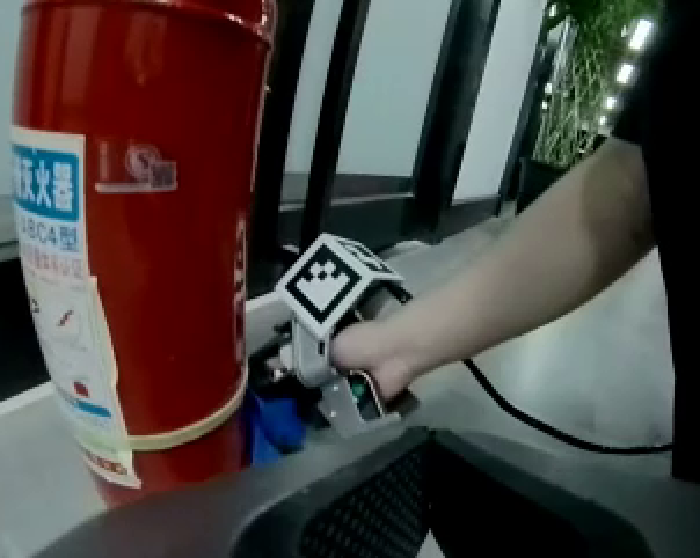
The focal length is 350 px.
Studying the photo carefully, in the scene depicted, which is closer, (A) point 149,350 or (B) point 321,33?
(A) point 149,350

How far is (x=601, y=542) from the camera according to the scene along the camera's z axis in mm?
44

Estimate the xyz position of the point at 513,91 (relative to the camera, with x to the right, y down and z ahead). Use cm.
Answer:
(84.1, -102.0, 158.0)

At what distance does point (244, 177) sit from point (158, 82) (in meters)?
0.064

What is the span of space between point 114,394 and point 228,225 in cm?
10.3

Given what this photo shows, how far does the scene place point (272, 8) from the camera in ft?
0.491

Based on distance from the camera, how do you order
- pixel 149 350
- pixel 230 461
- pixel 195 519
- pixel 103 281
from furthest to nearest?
pixel 230 461 > pixel 149 350 > pixel 103 281 > pixel 195 519

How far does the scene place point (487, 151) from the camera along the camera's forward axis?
1.557m

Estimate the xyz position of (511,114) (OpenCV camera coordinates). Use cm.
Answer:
(86.7, -92.9, 167.8)

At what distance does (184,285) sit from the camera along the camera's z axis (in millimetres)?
165

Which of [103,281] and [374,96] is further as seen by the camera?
[374,96]

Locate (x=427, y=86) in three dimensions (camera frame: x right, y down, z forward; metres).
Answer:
(0.224, -0.605, 0.982)

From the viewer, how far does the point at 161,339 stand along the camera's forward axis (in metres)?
0.166

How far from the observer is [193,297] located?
0.171 m

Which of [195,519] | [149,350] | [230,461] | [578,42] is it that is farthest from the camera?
[578,42]

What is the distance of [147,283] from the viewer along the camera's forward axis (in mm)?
152

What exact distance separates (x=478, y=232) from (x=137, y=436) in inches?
61.30

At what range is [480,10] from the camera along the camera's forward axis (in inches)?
36.64

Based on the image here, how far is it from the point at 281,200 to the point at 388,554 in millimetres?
636

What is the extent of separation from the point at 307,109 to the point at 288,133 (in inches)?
3.07

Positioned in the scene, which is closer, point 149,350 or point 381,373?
point 149,350

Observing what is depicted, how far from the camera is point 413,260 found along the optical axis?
102.2 cm

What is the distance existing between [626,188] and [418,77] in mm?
886
